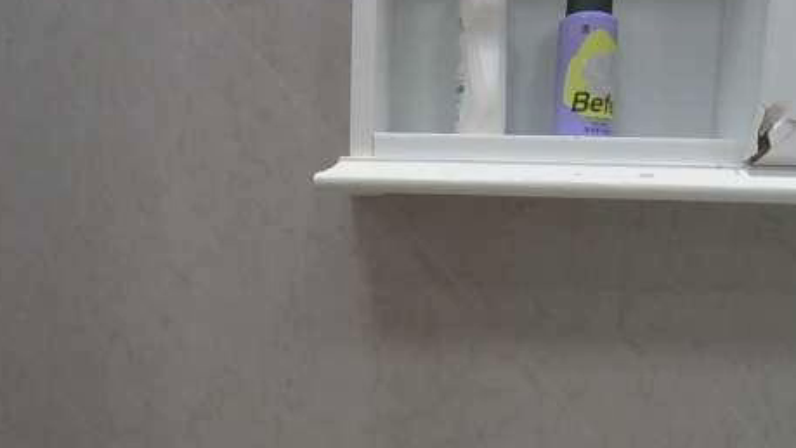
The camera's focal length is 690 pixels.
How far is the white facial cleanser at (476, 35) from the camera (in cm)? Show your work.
True span: about 3.5 cm
Edge pixels: (459, 35), (506, 35)
Apparent span = 506 - 459 = 47 px
Depth = focal length * true span / apparent span = 690 * 3.5 / 47 = 51.4 cm
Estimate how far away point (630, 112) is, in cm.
56.6
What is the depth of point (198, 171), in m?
0.610
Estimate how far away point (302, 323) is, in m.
0.616
